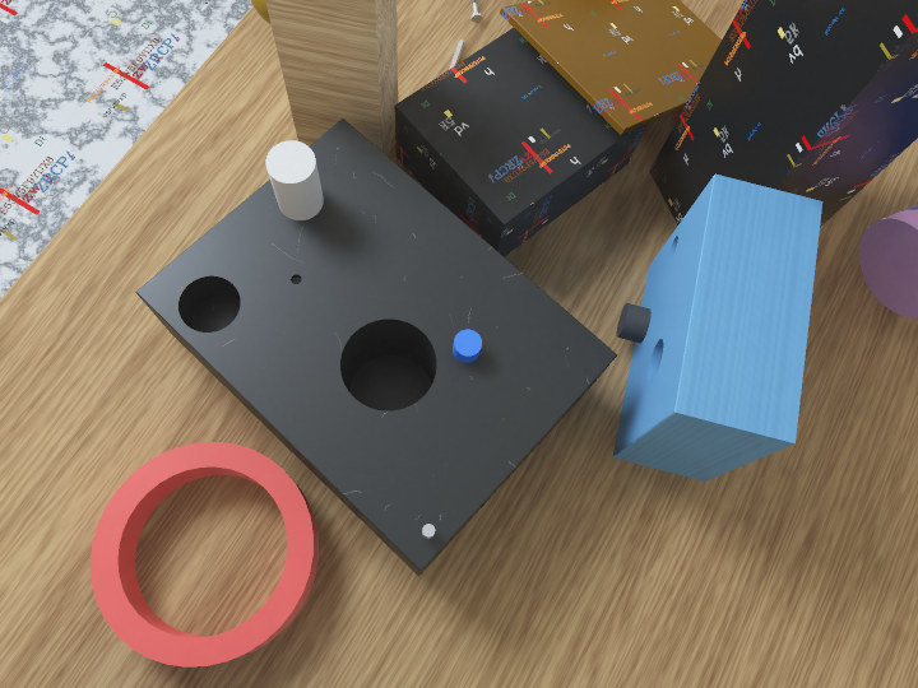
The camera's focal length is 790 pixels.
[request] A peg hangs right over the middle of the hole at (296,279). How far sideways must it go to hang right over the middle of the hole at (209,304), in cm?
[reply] Approximately 4.1cm.
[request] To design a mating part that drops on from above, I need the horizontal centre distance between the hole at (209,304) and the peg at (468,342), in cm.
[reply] Approximately 12.0cm.
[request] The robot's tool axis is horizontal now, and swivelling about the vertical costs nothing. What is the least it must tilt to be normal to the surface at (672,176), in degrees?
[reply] Approximately 0°.
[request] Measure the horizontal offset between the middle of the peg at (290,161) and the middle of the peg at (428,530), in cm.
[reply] Approximately 16.9cm.
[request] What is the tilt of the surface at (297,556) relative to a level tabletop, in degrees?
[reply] Approximately 0°.
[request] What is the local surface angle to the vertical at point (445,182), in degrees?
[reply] Approximately 0°.
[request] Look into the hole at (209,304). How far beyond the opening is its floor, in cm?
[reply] Approximately 2.3cm.
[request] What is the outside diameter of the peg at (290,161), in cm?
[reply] Approximately 2.2cm.
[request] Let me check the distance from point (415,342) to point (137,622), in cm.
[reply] Approximately 17.8cm.
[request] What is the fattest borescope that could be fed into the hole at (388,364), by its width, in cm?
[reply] Approximately 4.4cm.
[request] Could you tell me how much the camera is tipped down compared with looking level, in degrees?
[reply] Approximately 71°.
